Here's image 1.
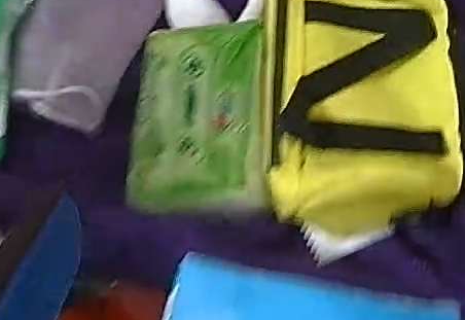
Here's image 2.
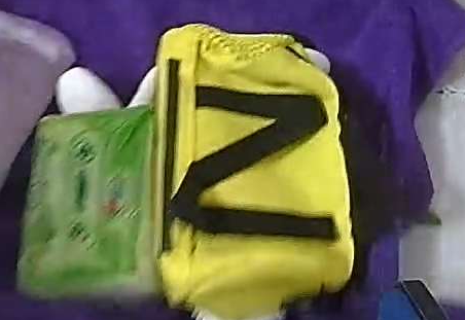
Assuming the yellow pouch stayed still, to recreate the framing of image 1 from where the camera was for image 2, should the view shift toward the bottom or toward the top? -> toward the bottom
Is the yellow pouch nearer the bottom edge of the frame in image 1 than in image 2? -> no
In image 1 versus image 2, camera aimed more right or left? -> left
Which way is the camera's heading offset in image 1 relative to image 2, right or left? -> left
